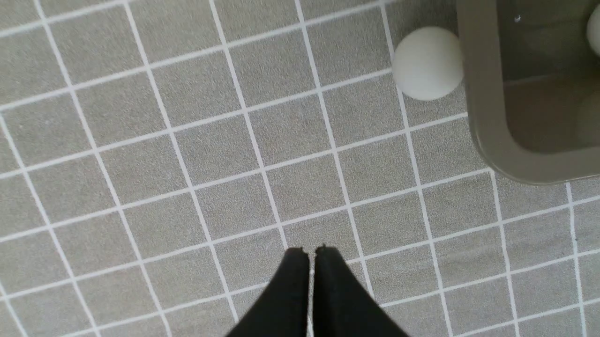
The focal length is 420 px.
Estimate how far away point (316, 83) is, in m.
0.259
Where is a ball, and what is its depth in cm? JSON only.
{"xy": [428, 70], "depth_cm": 23.0}
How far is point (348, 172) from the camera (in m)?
0.272
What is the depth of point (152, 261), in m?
0.282
